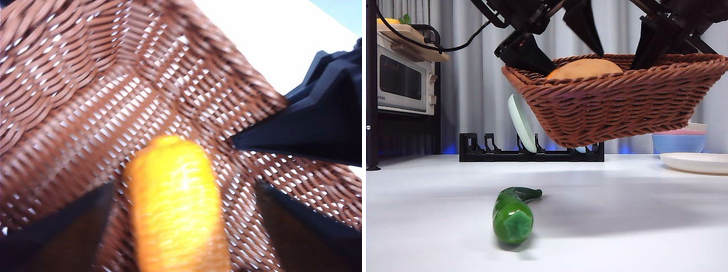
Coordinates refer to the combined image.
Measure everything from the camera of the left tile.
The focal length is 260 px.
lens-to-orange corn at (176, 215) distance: 161 mm
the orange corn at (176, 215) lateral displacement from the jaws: left: 6 mm
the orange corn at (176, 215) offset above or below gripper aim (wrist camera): down: 31 mm
